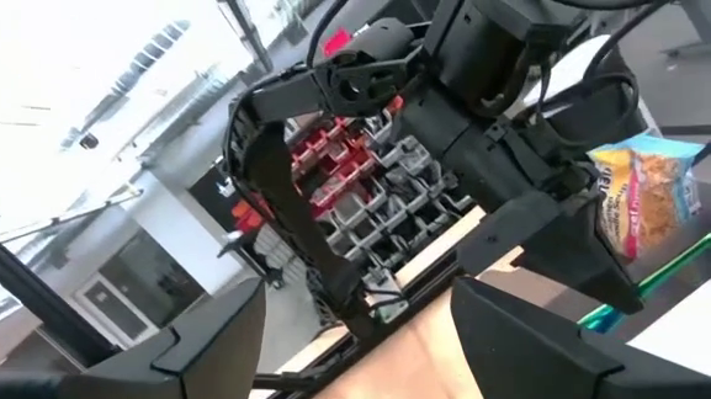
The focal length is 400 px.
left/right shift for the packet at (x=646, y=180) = right: 0.281 metres
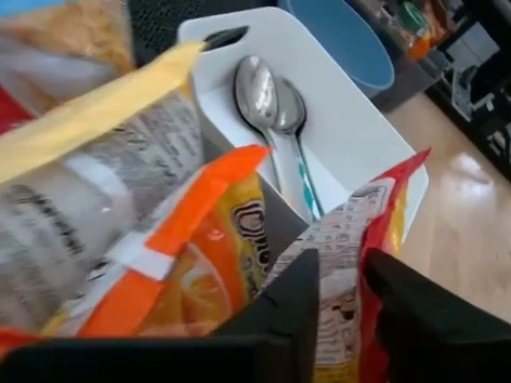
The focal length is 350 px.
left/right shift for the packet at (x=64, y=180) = left: 0.076 metres
